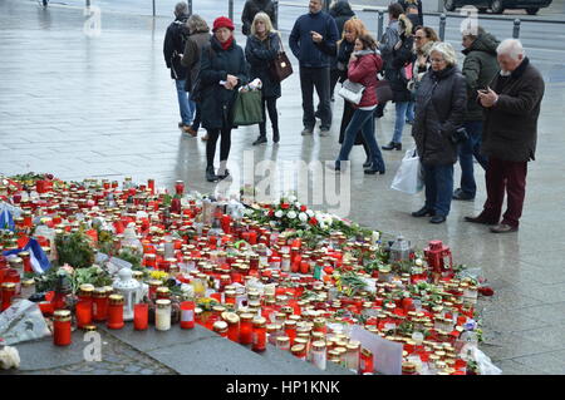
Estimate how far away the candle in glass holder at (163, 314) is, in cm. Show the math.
Edge pixels: (163, 299), (163, 331)
Physical size ≈ 16.8 cm
Size in pixels = 331 - 299 = 32 px
Focal length ≈ 1020 px
Distance = focal length × physical size / size in pixels = 1020 × 16.8 / 32 = 535.5 cm
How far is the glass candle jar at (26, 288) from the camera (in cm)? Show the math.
Edge pixels: (27, 279), (27, 298)
Physical size ≈ 10.9 cm
Size in pixels = 298 - 279 = 19 px
Distance = focal length × physical size / size in pixels = 1020 × 10.9 / 19 = 585.2 cm
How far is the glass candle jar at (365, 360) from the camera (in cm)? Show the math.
Edge pixels: (363, 349), (363, 374)
Physical size ≈ 13.6 cm
Size in pixels = 374 - 349 = 25 px
Distance = focal length × physical size / size in pixels = 1020 × 13.6 / 25 = 554.9 cm
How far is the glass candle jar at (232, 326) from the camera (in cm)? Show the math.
Edge pixels: (231, 311), (231, 340)
Physical size ≈ 15.2 cm
Size in pixels = 340 - 311 = 29 px
Distance = focal length × physical size / size in pixels = 1020 × 15.2 / 29 = 534.6 cm
